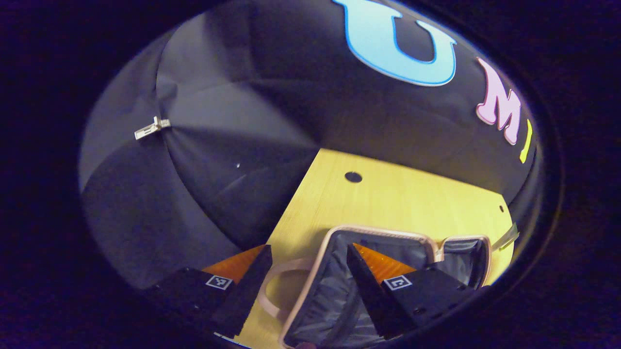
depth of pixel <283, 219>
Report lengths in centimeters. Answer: The depth is 29.5 cm.
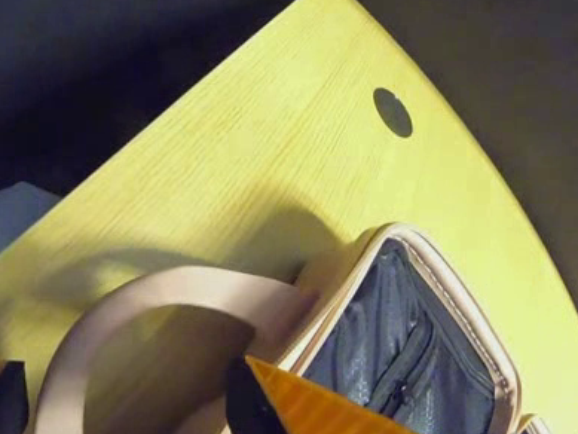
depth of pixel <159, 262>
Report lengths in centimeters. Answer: The depth is 22.7 cm.
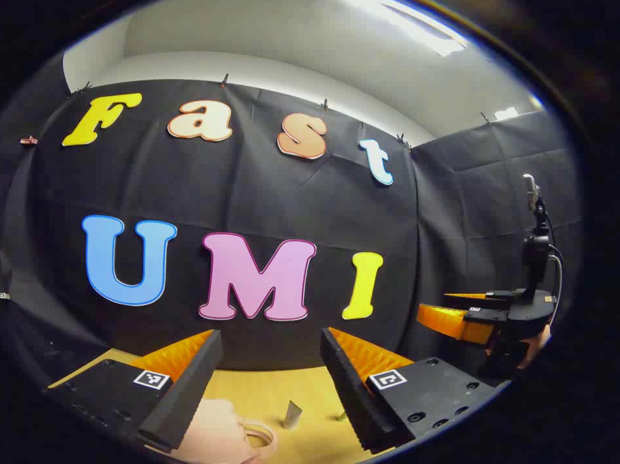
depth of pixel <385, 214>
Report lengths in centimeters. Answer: The depth is 83.7 cm.
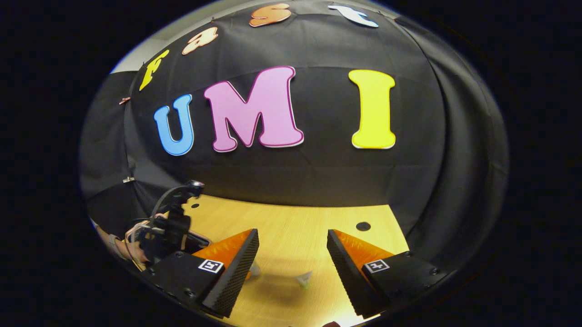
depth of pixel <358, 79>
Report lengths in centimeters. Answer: The depth is 32.3 cm.
